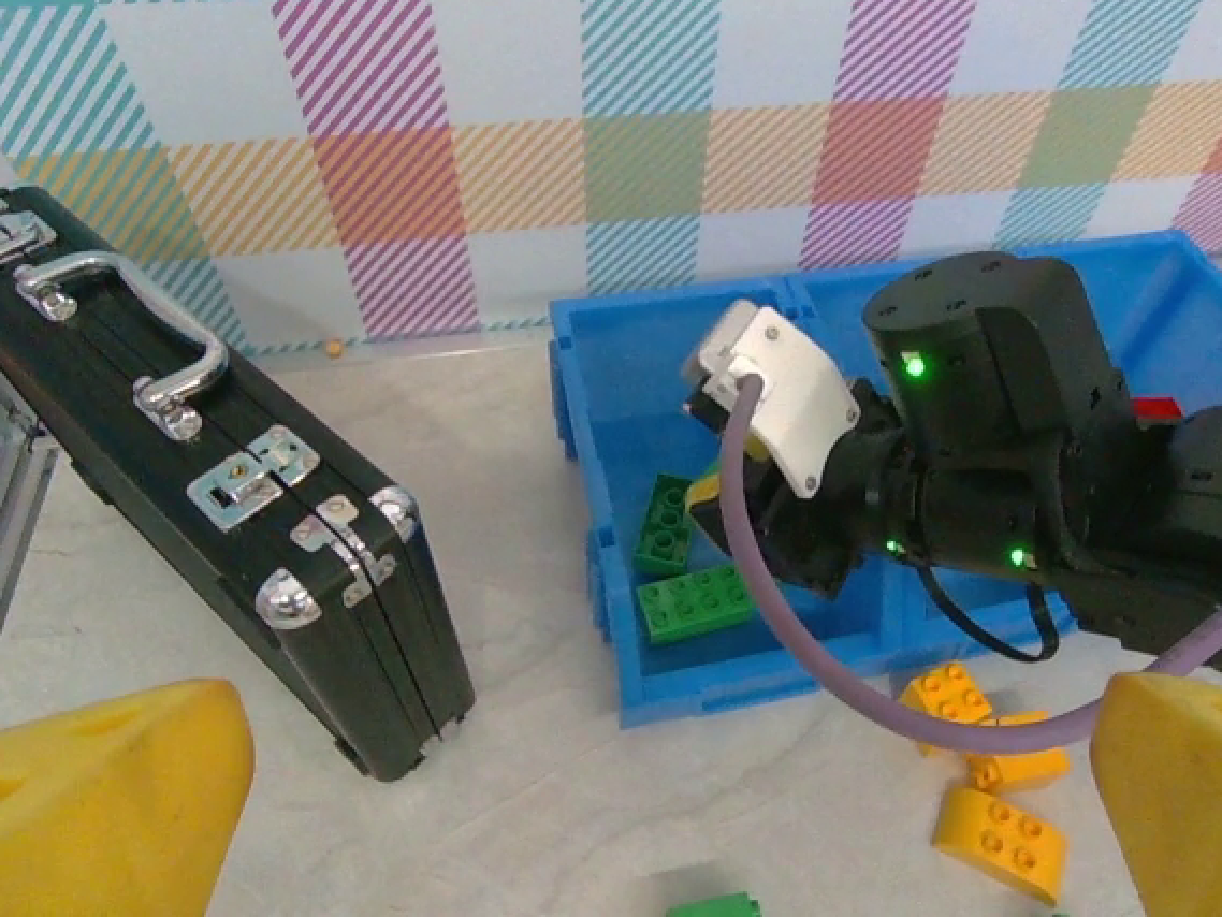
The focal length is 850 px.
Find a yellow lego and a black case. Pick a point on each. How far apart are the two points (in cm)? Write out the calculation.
Yellow lego: at (986, 832), depth ≈ 42.4 cm
Black case: at (284, 529), depth ≈ 29.3 cm
Offset in the image plane ≈ 34.4 cm
Depth offset = 42.4 - 29.3 = 13.1 cm
Distance = sqrt(offset in the image plane^2 + depth offset^2) = sqrt(34.4^2 + 13.1^2) = 36.8 cm
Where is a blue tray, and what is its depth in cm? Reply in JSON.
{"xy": [1186, 338], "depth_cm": 59.9}
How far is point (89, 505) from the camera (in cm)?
53.9
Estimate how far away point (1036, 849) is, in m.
0.419
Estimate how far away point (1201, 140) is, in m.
0.687
